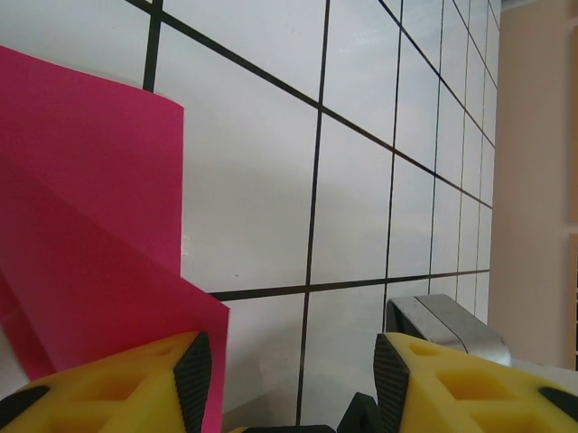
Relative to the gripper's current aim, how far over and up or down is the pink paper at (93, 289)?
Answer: About 5.4 cm to the left and 1.2 cm up.
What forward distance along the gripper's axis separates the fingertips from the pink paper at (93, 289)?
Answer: That'd be 0.9 cm.
